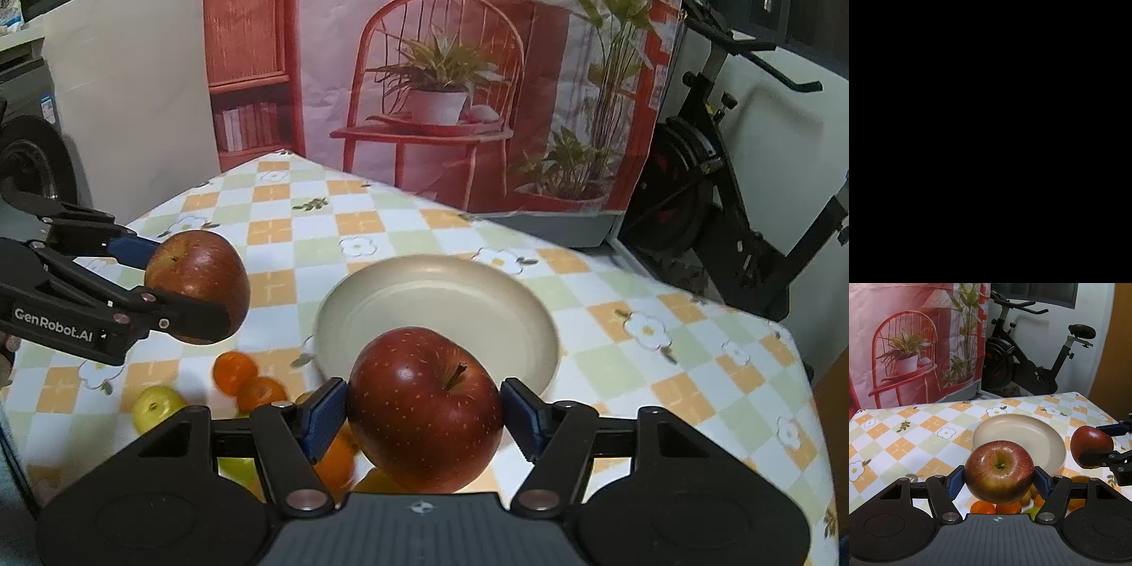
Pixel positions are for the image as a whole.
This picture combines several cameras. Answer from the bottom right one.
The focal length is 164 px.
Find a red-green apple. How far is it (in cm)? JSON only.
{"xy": [999, 472], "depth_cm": 12.5}
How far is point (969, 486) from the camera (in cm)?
12.8
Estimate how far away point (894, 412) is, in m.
0.41
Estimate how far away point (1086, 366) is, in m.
1.23
